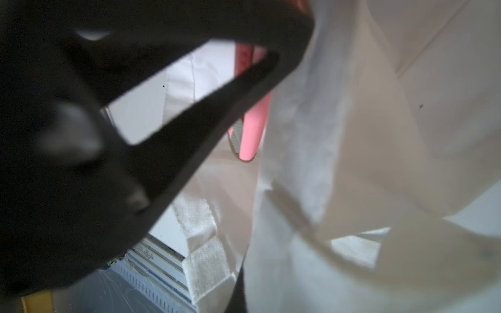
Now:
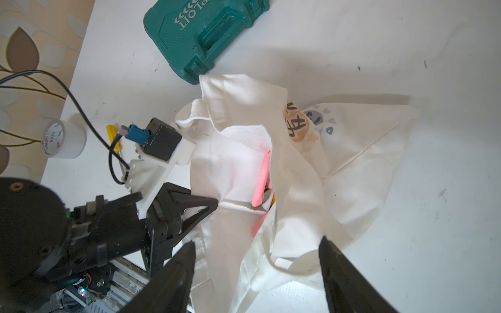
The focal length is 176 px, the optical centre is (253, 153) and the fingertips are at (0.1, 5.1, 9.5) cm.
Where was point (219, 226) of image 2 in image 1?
[219, 186]
